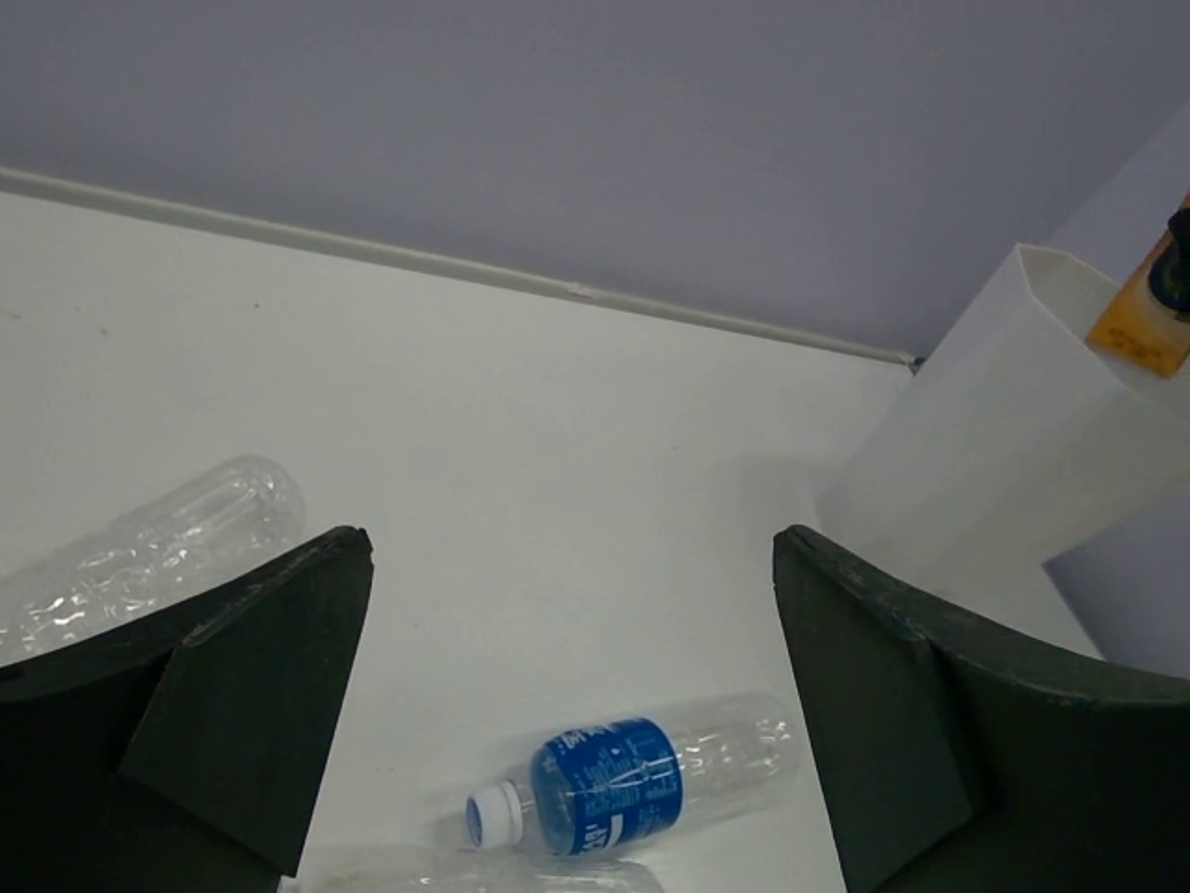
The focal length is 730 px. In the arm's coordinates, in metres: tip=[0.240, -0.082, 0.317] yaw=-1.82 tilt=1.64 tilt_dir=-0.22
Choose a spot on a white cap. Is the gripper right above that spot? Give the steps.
White cap: pixel (493, 808)
Spot straight below the gripper: (344, 888)
Error right in the image ≈ 0.063 m
Error up in the image ≈ 0.036 m
Image right, in the arm's axes = (cos(yaw), sin(yaw)) = (cos(-1.82), sin(-1.82)) = (-0.247, -0.969)
Image up, in the arm's axes = (-sin(yaw), cos(yaw)) = (0.969, -0.247)
Move = error right × image right + error up × image up = 0.063 × (-0.247, -0.969) + 0.036 × (0.969, -0.247) = (0.019, -0.070) m
Target = tip + move = (0.240, -0.082) + (0.019, -0.070) = (0.259, -0.152) m
Distance to move = √(0.019² + (-0.070)²) = 0.073 m
Lined up (within 0.02 m)? 0.073 ≥ 0.02, so no
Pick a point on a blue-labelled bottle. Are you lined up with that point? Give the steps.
Blue-labelled bottle: pixel (700, 763)
Spot straight below the gripper: (344, 888)
Error right in the image ≈ 0.207 m
Error up in the image ≈ 0.091 m
Image right, in the arm's axes = (cos(yaw), sin(yaw)) = (cos(-1.82), sin(-1.82)) = (-0.247, -0.969)
Image up, in the arm's axes = (-sin(yaw), cos(yaw)) = (0.969, -0.247)
Move = error right × image right + error up × image up = 0.207 × (-0.247, -0.969) + 0.091 × (0.969, -0.247) = (0.037, -0.223) m
Target = tip + move = (0.240, -0.082) + (0.037, -0.223) = (0.277, -0.305) m
Distance to move = √(0.037² + (-0.223)²) = 0.226 m
Lined up (within 0.02 m)? 0.226 ≥ 0.02, so no
